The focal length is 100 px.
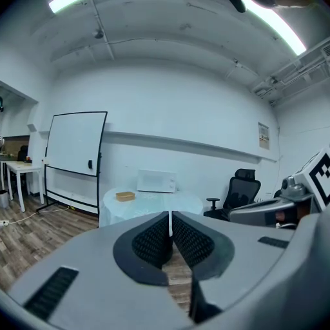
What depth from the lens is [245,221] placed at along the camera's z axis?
0.371 feet

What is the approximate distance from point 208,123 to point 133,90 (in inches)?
51.65

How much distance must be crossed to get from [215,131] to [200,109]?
0.426m

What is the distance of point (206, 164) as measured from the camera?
1550 mm

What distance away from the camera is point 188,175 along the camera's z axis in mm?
1530

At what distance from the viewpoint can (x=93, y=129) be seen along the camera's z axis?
1118mm

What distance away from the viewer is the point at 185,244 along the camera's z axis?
0.075 m

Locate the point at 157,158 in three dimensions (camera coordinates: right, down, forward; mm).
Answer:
(-114, -104, 1490)

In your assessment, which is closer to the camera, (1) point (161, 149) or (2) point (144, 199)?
(2) point (144, 199)

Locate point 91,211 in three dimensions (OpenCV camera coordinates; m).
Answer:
(-1.356, 0.857, 1.447)

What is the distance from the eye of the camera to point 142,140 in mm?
1468

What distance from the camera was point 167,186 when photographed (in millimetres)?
1128

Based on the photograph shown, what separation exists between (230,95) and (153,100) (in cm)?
147.8

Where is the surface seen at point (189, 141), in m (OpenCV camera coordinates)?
(0.375, -0.348, 1.425)

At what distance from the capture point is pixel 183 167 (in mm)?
1521

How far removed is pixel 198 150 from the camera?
153.6 cm

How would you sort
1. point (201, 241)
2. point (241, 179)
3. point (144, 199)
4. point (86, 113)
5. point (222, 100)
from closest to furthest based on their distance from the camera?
1. point (201, 241)
2. point (144, 199)
3. point (86, 113)
4. point (241, 179)
5. point (222, 100)

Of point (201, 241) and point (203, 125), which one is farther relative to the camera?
point (203, 125)

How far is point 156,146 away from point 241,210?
1.430 metres

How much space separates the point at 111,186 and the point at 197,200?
129.1 cm

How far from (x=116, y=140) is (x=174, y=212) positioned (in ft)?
5.292

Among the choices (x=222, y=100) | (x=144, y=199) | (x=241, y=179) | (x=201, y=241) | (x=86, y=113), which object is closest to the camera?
(x=201, y=241)
